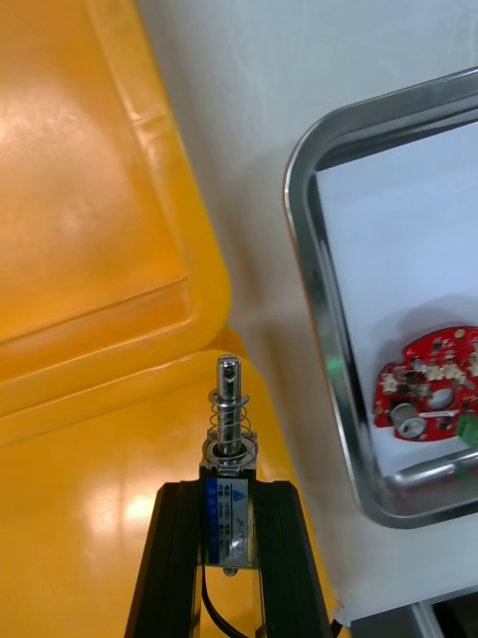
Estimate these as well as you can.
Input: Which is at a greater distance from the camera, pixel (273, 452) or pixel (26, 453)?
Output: Pixel (26, 453).
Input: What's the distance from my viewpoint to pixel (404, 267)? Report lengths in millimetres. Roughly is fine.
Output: 231 mm.
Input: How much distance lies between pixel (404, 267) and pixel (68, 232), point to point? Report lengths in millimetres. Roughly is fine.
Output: 194 mm.
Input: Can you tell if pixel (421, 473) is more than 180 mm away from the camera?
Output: Yes.
